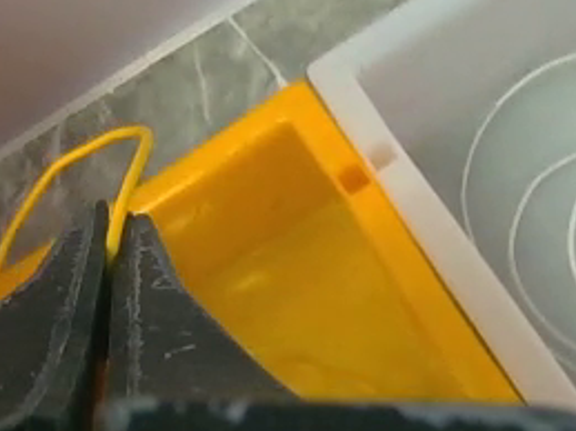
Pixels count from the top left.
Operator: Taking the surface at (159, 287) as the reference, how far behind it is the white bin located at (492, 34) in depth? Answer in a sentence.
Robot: The extra depth of the white bin located at (492, 34) over the surface at (159, 287) is 0.161 metres.
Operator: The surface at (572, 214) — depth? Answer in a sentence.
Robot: The distance between the lens and the surface at (572, 214) is 0.296 metres.
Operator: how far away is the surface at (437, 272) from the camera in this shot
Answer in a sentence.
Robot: The range from the camera to the surface at (437, 272) is 0.229 metres.
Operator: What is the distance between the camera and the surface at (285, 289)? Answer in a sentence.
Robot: Along the camera's viewing axis, the surface at (285, 289) is 0.315 metres out.
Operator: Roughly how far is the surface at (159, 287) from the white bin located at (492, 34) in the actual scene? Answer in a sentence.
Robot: A straight line from the surface at (159, 287) to the white bin located at (492, 34) would be 0.190 metres long.
